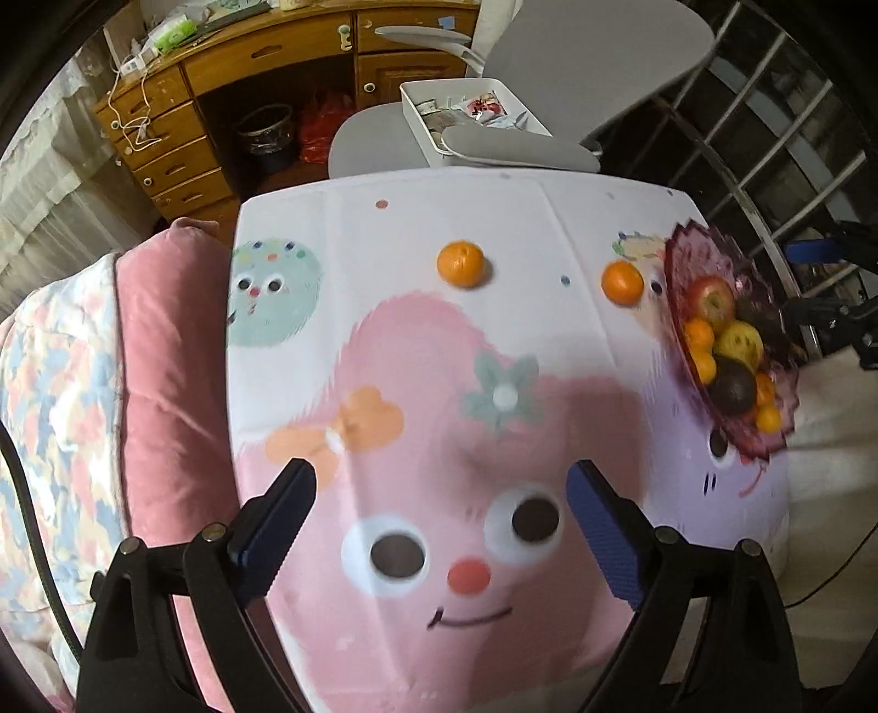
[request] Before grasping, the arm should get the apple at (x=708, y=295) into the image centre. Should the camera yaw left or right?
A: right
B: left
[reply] A: right
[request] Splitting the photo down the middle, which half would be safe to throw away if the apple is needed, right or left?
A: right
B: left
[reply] B: left
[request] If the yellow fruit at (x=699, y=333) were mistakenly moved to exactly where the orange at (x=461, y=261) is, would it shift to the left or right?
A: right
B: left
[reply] B: left
